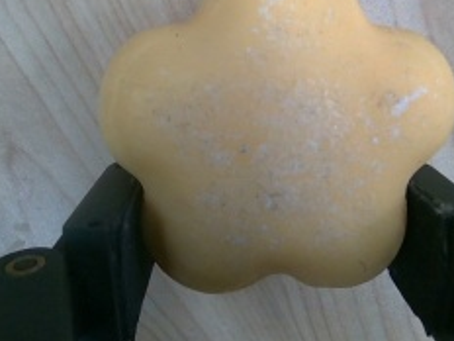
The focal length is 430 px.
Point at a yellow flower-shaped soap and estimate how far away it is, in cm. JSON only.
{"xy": [278, 102], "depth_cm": 6.8}
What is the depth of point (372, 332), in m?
0.12
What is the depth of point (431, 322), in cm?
7.6
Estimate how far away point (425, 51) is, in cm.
7.2
